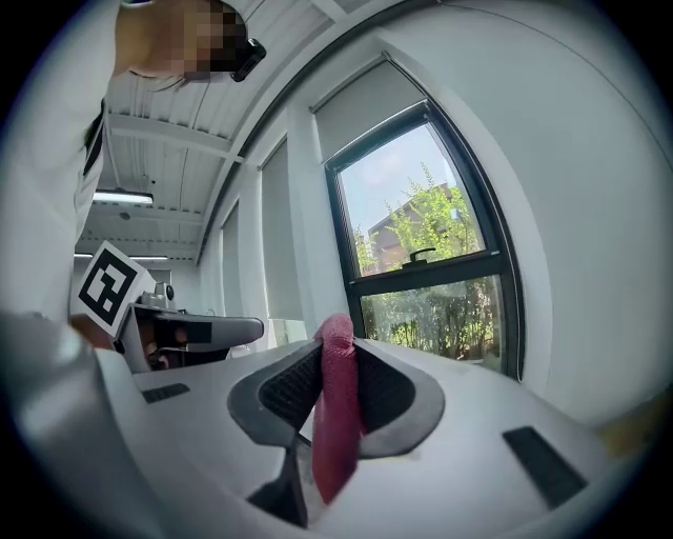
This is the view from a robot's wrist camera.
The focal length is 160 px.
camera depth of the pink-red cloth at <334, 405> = 3.2 in
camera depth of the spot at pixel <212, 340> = 4.9 in
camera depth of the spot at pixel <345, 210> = 38.2 in
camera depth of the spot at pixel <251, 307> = 49.1 in
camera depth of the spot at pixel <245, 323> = 6.0 in
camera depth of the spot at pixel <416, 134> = 27.9 in
